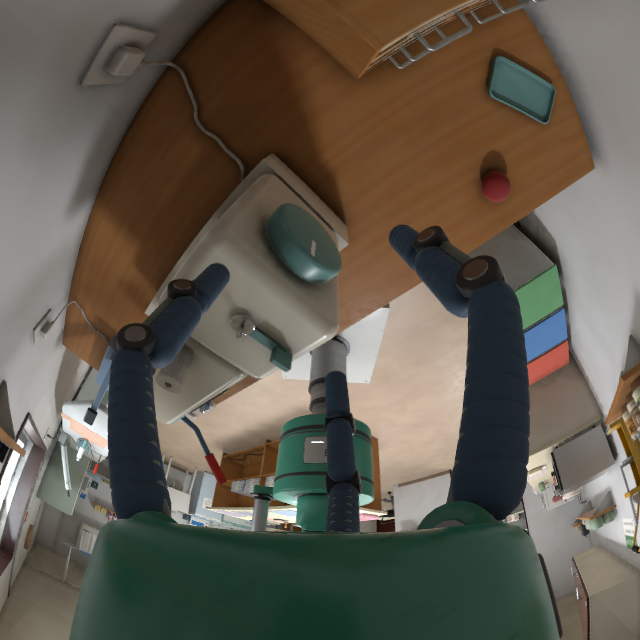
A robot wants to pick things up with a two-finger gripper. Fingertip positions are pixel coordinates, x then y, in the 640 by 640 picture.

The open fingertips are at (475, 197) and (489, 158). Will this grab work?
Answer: No

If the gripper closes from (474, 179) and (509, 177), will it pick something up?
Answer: Yes

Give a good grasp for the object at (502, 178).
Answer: [[483, 202], [502, 166]]

